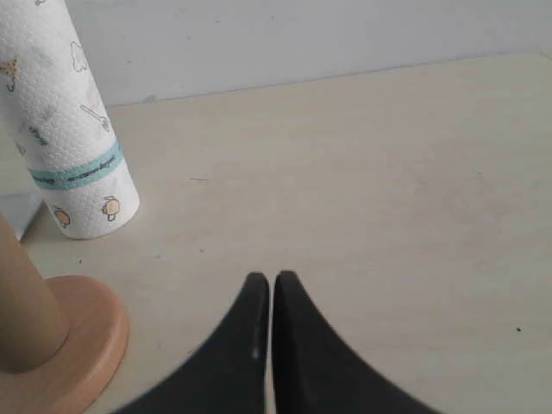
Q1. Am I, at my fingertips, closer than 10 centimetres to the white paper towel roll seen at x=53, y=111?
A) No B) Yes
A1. A) No

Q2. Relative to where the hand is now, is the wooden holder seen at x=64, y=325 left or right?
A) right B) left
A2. B) left

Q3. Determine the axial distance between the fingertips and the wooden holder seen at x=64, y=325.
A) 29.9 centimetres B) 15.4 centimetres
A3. B) 15.4 centimetres

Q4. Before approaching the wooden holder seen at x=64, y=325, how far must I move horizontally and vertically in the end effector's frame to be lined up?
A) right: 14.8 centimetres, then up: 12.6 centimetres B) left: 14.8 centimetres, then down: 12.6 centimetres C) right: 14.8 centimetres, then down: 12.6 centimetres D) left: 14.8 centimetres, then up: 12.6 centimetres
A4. B) left: 14.8 centimetres, then down: 12.6 centimetres

